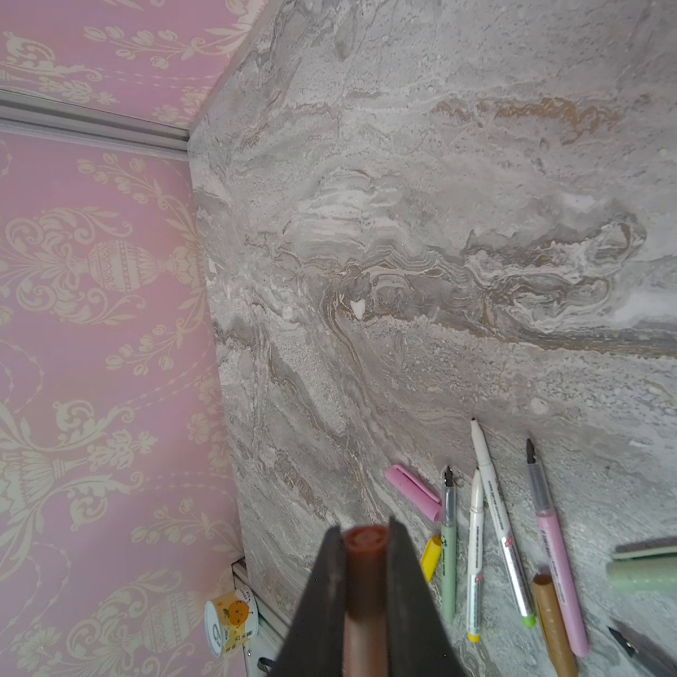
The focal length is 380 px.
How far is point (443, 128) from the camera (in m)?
0.270
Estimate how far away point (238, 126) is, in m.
0.499
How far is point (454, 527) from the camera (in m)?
0.293
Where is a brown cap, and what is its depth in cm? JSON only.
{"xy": [560, 654], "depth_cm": 23.5}
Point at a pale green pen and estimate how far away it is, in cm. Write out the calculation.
Position in the image: (447, 475)
Edges: (448, 466), (449, 621)
Size in the image = √((449 − 448)² + (621 − 466)²) = 155 px
Actual size ≈ 12.2 cm
Depth = focal length × actual size ÷ size in the image = 380 × 12.2 ÷ 155 = 29.9 cm
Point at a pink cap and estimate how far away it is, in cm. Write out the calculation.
Position in the image: (410, 485)
Edges: (391, 467), (440, 514)
Size in the image = √((440 − 391)² + (514 − 467)²) = 68 px
Actual size ≈ 5.4 cm
Depth = focal length × actual size ÷ size in the image = 380 × 5.4 ÷ 68 = 30.2 cm
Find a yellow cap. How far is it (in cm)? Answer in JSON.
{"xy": [432, 553], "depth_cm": 30.8}
